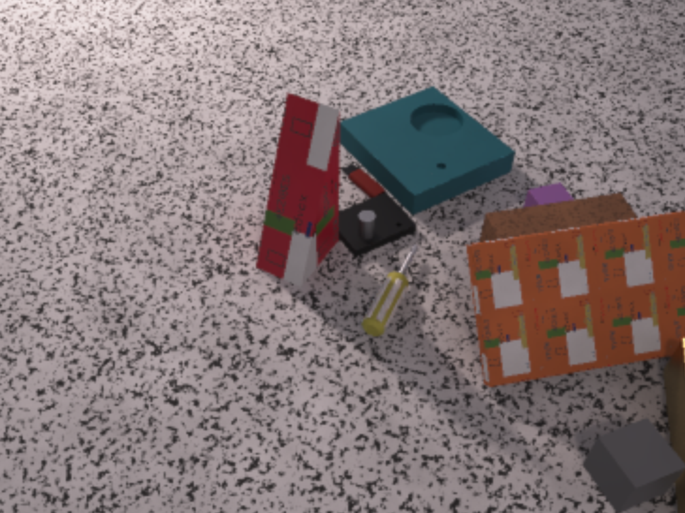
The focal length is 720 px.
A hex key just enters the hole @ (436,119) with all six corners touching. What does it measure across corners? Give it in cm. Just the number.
5.4
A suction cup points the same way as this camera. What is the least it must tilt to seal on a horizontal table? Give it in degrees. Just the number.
43
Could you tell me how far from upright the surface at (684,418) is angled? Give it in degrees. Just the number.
1
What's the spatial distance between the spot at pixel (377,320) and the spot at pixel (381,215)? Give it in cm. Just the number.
13.2
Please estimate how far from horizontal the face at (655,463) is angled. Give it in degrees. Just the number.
0
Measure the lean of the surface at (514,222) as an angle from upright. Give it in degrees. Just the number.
90
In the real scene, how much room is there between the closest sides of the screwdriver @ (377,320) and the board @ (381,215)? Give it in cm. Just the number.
2.1
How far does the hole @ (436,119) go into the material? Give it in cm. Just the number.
1.0
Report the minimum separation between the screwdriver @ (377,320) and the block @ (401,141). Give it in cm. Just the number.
4.9
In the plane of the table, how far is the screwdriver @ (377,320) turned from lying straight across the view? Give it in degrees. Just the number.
66
